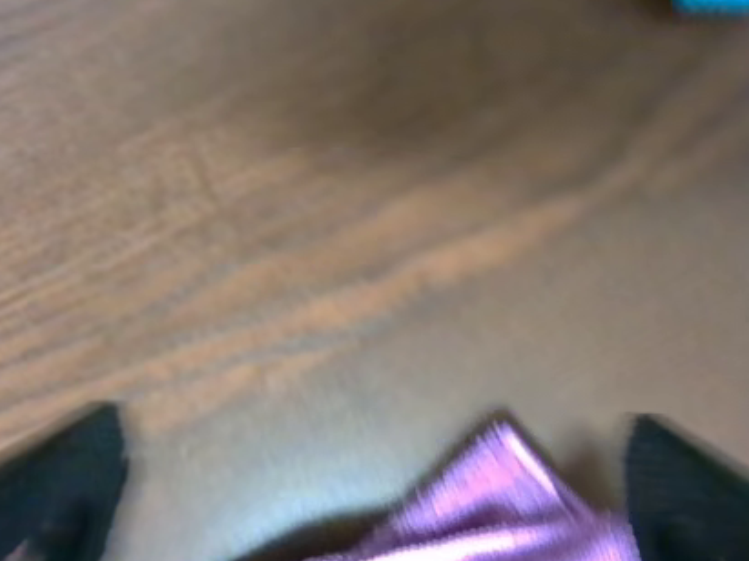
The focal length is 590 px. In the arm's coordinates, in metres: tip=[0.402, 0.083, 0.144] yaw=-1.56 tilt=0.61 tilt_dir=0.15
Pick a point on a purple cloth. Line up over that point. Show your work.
Purple cloth: pixel (496, 518)
Spot straight below the gripper: (408, 387)
Offset right in the picture ≈ 0.034 m
Offset up in the picture ≈ -0.048 m
Picture right, in the arm's axes = (cos(yaw), sin(yaw)) = (cos(-1.56), sin(-1.56)) = (0.011, -1.000)
Picture up, in the arm's axes = (-sin(yaw), cos(yaw)) = (1.000, 0.011)
Move = offset right × picture right + offset up × picture up = 0.034 × (0.011, -1.000) + (-0.048) × (1.000, 0.011) = (-0.048, -0.035) m
Goal = tip + move = (0.402, 0.083) + (-0.048, -0.035) = (0.354, 0.048) m
Length of the move = √((-0.048)² + (-0.035)²) = 0.059 m
Lined up before moving (within 0.02 m)? 0.059 ≥ 0.02, so no
